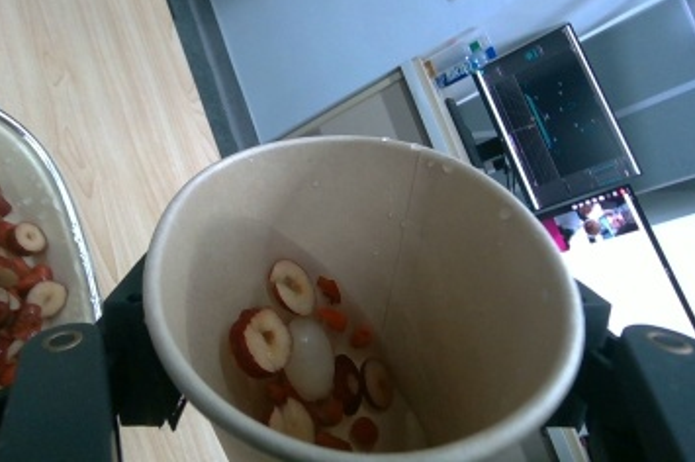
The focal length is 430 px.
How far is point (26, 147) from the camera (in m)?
0.170
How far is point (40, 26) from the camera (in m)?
0.355
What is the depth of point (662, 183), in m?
1.667
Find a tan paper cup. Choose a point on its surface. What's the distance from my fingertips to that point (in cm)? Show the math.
Where the fingertips would meet: at (331, 259), depth: about 11.2 cm
Tan paper cup: at (392, 222), depth: about 11.1 cm
Forward = object depth - fingertip depth = 11.1 - 11.2 = -0.1 cm
Right of the fingertips: about 1.6 cm
Down from the fingertips: about -1.0 cm
Total distance = sqrt(forward^2 + right^2 + down^2) = sqrt((-0.1)^2 + 1.6^2 + (-1.0)^2) = 1.9 cm
